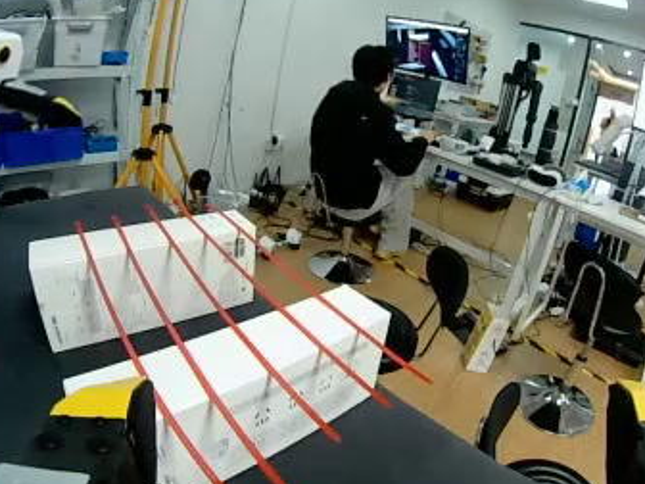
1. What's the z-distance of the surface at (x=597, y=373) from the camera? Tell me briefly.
5.1 feet from the camera.
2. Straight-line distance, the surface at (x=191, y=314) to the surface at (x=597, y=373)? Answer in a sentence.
They're about 6.3 feet apart.
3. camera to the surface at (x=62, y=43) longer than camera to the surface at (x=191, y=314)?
yes
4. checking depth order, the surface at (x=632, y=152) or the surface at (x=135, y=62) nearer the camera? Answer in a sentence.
The surface at (x=135, y=62) is closest.
